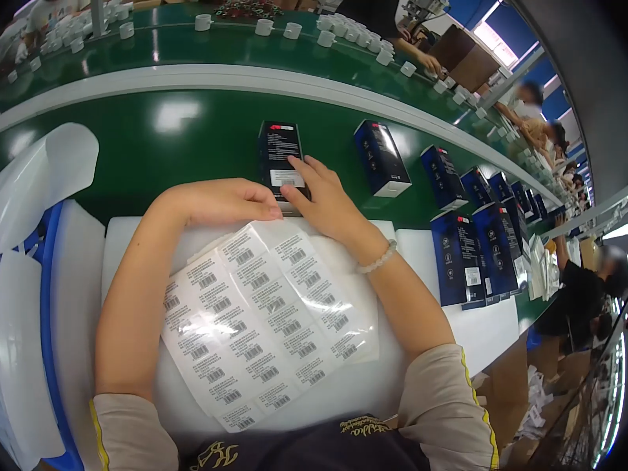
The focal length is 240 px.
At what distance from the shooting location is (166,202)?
20.1cm

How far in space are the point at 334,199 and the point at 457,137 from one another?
2.604 feet

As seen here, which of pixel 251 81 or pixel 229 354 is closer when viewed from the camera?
pixel 229 354

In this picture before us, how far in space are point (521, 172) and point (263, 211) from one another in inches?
60.78

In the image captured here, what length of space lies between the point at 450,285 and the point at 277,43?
919mm

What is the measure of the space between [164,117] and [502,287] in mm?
1470

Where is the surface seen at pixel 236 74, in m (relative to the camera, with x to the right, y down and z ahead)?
(-0.181, -0.386, 0.462)

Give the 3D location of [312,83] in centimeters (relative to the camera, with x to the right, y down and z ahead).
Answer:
(-0.1, -38.5, 52.9)

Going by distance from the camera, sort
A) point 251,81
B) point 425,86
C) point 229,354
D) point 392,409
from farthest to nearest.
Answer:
1. point 425,86
2. point 251,81
3. point 392,409
4. point 229,354

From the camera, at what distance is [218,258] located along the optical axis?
0.859ft

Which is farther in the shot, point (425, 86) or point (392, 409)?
point (425, 86)

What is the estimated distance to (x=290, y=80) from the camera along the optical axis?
50.7 centimetres

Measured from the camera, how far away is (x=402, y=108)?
65.5 centimetres

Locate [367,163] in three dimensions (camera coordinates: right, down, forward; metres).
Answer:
(0.113, -0.152, 0.491)

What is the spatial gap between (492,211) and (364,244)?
0.937 feet

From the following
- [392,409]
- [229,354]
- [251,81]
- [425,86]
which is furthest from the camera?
[425,86]

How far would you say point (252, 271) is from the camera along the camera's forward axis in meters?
0.26

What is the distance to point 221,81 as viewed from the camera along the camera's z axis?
1.493 ft

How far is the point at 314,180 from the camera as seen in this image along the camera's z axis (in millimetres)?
330

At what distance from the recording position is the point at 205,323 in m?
0.24

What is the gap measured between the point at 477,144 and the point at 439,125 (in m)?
0.26

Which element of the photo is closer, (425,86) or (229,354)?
(229,354)

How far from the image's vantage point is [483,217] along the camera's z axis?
0.38 m
